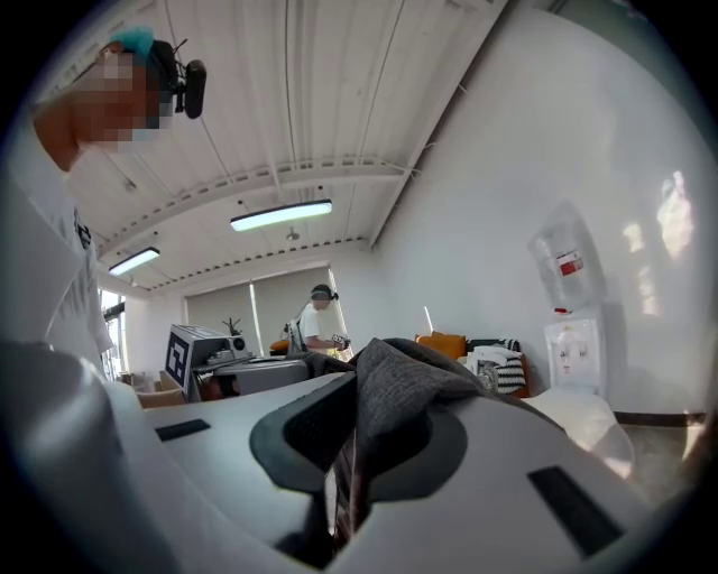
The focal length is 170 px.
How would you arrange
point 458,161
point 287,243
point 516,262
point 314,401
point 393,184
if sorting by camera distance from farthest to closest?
point 287,243 > point 393,184 > point 458,161 > point 516,262 > point 314,401

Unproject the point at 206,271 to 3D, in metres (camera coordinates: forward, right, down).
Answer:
(2.752, -3.183, -0.383)

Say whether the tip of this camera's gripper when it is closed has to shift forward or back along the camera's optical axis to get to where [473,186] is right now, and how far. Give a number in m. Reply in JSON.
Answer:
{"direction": "forward", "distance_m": 1.043}

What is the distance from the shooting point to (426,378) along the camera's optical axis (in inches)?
2.80

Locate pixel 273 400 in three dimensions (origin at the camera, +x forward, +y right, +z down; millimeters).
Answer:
(67, -43, 53)

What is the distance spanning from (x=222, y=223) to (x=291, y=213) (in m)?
1.147

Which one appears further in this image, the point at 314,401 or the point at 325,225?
the point at 325,225

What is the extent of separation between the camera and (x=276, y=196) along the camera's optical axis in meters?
1.799

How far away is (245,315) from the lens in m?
2.974

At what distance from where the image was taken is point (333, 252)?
3.369 metres

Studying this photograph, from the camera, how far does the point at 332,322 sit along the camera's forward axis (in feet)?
10.468

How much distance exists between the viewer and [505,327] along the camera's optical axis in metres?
1.134

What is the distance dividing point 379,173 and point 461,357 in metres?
2.133

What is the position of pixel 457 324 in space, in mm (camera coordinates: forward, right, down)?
(1717, 1042, 376)

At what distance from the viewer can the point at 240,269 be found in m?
2.951

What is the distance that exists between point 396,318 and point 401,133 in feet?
9.454

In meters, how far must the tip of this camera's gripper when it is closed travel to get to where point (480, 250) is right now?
1.597

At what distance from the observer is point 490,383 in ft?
2.712

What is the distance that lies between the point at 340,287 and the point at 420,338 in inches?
69.82

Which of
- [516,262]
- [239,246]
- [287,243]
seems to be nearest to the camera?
[516,262]

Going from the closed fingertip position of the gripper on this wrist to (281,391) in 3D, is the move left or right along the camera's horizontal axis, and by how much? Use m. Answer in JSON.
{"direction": "left", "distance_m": 0.036}

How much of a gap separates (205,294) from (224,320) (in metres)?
0.774

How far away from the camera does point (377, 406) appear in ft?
0.249

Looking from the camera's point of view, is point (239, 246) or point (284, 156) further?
point (239, 246)

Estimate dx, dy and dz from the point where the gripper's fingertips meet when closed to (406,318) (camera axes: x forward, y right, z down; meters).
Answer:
(2.774, 0.773, 0.443)

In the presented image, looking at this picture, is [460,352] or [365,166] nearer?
[460,352]

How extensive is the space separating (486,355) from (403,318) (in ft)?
6.498
